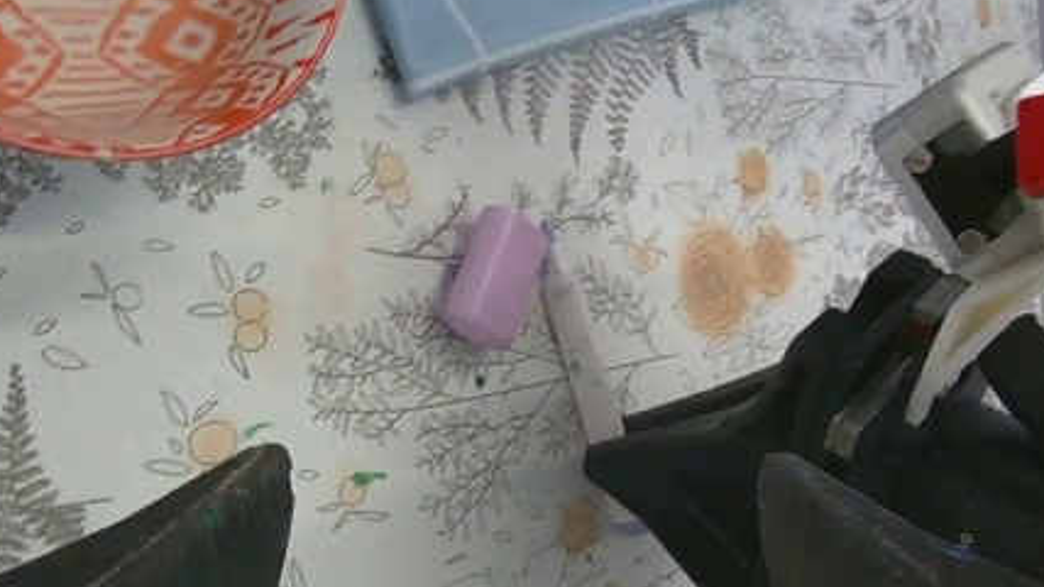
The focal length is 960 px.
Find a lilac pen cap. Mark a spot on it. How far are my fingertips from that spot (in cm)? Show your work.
Where the fingertips would meet: at (522, 477), depth ≈ 14.9 cm
Lilac pen cap: at (492, 289), depth ≈ 28.1 cm
Ahead = object depth - fingertip depth = 28.1 - 14.9 = 13.2 cm
Right of the fingertips ≈ -1.0 cm
Down from the fingertips ≈ -3.9 cm
Straight-line distance = √(ahead² + right² + down²) = √(13.2² + (-1.0)² + (-3.9)²) = 13.8 cm
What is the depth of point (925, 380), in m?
0.22
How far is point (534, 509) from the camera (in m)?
0.31
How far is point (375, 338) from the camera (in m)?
0.28
